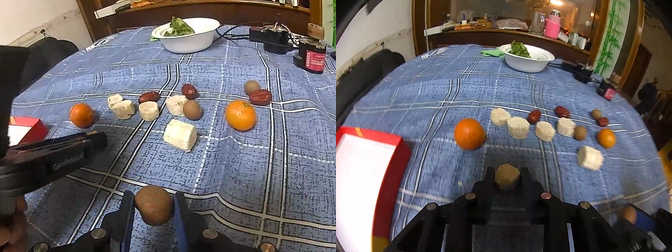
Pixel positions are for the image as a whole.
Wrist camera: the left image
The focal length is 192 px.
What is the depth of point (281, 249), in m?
0.10
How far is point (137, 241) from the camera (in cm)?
13.5
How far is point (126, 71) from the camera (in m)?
0.32
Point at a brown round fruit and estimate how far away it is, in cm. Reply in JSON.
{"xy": [154, 205], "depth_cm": 10.6}
